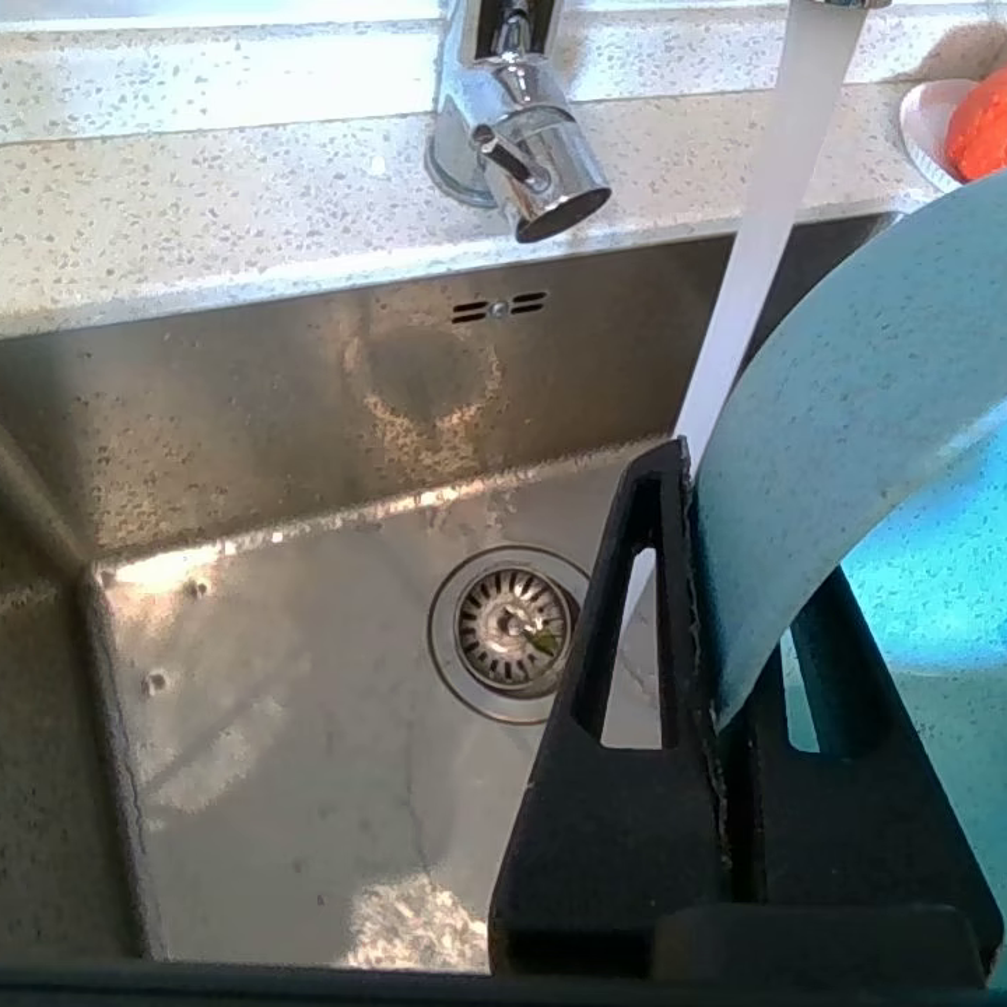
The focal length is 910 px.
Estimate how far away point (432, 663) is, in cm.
52.8
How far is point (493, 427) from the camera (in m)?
0.535
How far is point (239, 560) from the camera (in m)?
0.523
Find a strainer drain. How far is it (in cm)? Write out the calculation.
Location: (505, 603)
Opposite edges: (478, 709), (522, 547)
Size in the image = √((522 − 478)² + (709 − 547)²) = 168 px
Real size ≈ 10.4 cm
Distance = focal length × real size ÷ size in the image = 910 × 10.4 ÷ 168 = 56.3 cm
